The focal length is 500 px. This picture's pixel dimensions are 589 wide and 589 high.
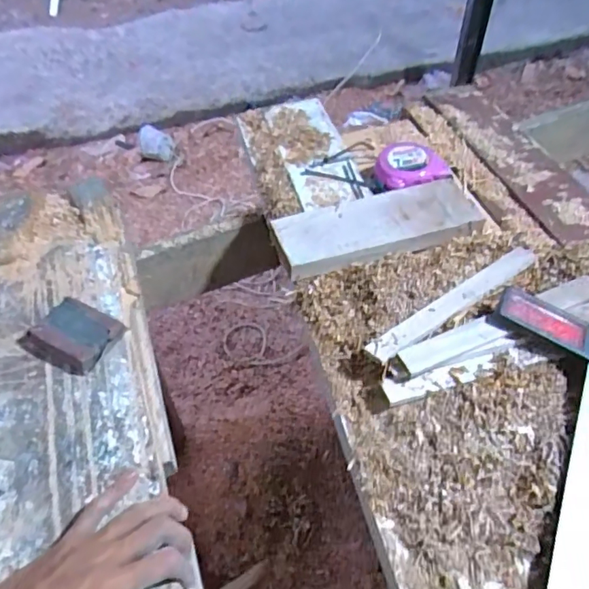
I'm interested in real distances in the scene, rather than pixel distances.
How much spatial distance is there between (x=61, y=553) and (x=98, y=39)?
255.4cm

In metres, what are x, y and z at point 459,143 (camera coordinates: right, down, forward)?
(0.227, -0.207, 0.685)

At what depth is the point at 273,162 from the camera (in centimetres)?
67.7

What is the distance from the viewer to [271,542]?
0.76m

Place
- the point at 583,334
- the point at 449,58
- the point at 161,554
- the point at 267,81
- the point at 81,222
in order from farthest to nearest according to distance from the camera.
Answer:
the point at 267,81, the point at 449,58, the point at 81,222, the point at 583,334, the point at 161,554

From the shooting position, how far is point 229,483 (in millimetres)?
821

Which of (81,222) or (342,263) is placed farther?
(81,222)

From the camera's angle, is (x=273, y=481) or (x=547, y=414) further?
(x=273, y=481)

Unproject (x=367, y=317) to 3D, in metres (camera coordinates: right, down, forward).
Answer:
(0.071, 0.023, 0.484)

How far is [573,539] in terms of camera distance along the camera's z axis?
1.125 feet

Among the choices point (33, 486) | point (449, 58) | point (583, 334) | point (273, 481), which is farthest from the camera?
point (449, 58)

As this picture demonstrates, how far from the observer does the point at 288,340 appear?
117.6 cm

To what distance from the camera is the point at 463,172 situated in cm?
64.4

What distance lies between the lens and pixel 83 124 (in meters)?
1.88

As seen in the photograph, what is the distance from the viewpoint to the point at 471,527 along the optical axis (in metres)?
0.36

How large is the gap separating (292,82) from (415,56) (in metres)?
0.53

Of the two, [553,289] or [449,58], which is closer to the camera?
[553,289]

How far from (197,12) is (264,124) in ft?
6.22

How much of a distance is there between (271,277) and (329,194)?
2.364ft

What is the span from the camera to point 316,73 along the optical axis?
2026mm

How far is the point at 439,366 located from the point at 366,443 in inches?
3.64

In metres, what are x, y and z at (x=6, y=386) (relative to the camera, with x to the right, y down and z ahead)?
(-0.259, 0.083, 0.448)

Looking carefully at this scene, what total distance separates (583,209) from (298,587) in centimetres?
63.0
